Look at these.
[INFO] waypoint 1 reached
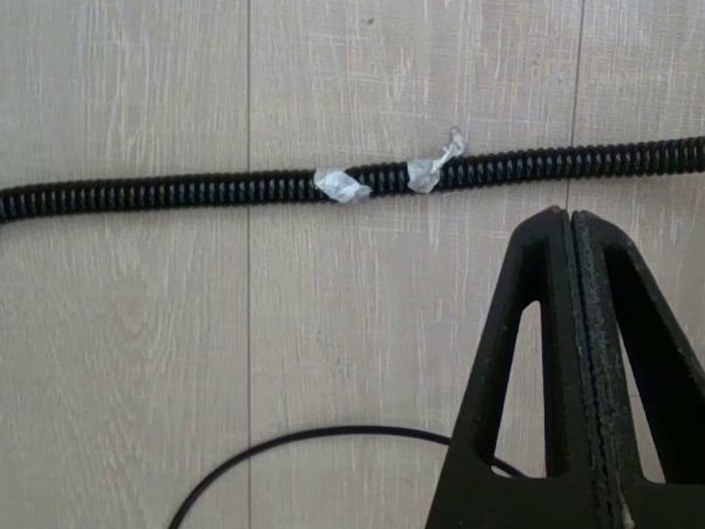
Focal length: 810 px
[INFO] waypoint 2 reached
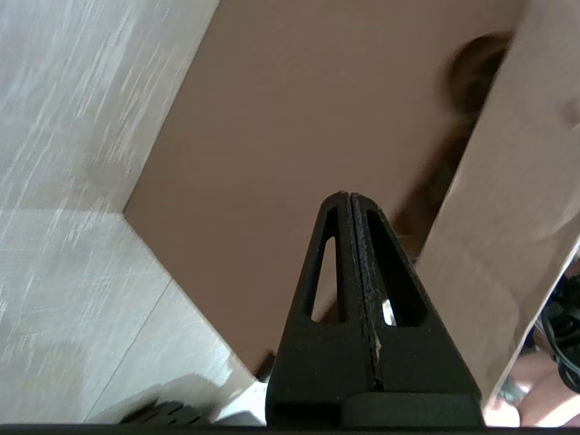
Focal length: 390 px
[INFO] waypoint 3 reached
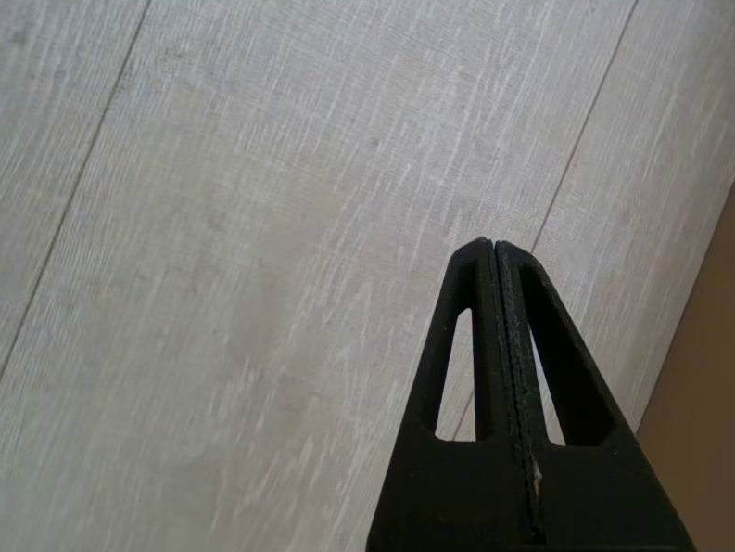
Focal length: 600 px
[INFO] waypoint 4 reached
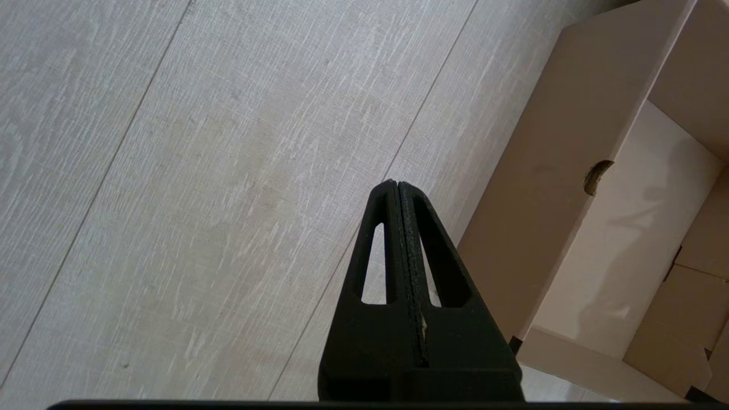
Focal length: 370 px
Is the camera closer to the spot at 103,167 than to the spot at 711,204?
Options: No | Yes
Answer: Yes
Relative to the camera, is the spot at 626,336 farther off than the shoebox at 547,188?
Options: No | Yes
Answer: Yes
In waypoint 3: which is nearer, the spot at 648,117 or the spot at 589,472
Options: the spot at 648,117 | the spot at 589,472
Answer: the spot at 589,472
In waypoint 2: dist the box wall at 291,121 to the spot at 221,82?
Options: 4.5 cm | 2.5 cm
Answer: 4.5 cm
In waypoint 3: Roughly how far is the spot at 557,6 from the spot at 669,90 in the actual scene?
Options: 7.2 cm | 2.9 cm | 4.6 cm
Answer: 7.2 cm
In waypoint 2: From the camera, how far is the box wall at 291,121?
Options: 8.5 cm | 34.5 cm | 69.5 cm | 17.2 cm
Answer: 17.2 cm
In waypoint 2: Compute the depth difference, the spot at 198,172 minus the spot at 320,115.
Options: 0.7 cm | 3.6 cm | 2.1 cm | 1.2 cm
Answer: 3.6 cm
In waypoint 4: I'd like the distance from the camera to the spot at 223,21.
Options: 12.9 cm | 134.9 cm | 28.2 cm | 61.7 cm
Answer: 28.2 cm
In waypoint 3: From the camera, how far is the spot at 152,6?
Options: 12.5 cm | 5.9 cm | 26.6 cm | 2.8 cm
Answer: 26.6 cm
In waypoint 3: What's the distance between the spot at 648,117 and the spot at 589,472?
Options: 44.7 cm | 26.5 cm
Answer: 26.5 cm
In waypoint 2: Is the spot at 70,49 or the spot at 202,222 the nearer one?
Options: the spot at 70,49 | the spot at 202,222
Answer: the spot at 70,49
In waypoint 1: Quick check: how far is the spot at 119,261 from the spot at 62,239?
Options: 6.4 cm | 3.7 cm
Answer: 3.7 cm
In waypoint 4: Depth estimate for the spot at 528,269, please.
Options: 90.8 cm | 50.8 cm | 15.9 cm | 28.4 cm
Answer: 28.4 cm
